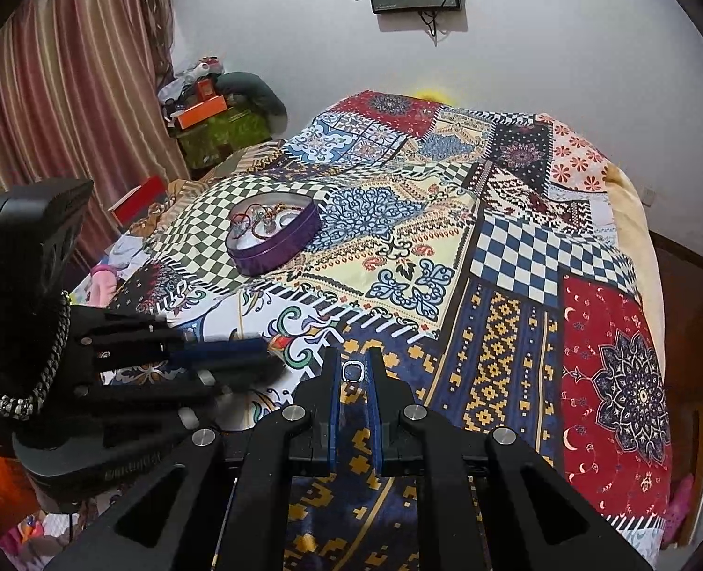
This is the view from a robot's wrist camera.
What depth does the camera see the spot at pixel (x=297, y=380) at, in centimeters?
Around 15.5cm

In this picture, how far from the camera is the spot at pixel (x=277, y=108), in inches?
Around 58.4in

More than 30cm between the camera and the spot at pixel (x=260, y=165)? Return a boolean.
True

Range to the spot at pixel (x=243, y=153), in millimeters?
Around 1097mm

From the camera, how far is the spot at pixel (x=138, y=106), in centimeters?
Around 118.5cm

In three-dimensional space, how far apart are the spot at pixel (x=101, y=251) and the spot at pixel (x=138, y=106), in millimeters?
Around 953mm

